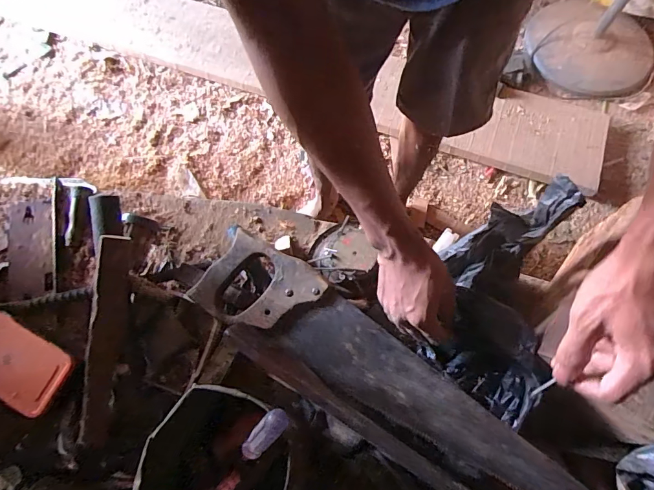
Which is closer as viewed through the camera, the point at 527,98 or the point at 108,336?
the point at 108,336

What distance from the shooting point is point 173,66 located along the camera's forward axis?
1.352m

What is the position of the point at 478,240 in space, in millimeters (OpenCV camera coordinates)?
(165, -5, 428)

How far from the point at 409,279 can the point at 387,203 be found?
8.2cm

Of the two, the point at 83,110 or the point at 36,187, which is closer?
the point at 36,187

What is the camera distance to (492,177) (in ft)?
3.762

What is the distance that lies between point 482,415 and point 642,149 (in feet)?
3.779

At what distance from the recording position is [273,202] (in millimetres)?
1168

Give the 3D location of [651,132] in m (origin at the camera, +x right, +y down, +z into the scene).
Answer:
(1.000, -0.347, 1.190)

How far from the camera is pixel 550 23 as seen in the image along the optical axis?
125.9cm

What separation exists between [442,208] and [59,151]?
3.879 feet

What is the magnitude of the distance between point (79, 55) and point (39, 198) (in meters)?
1.010

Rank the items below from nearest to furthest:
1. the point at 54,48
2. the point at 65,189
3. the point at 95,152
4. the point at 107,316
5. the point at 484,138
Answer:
the point at 107,316 → the point at 65,189 → the point at 484,138 → the point at 95,152 → the point at 54,48

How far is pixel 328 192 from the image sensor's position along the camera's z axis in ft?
3.574

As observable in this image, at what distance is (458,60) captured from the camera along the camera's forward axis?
0.588m

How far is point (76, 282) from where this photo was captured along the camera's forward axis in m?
0.642

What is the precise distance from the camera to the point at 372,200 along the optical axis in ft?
1.255

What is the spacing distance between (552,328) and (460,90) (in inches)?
15.79

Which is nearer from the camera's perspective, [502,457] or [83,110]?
[502,457]

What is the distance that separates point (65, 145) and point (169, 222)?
898 mm

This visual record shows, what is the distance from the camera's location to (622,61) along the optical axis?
1259mm

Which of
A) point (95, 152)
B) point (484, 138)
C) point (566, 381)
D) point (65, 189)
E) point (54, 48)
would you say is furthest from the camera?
point (54, 48)

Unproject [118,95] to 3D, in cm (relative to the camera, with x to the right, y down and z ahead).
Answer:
(-68.6, -49.2, 136.4)
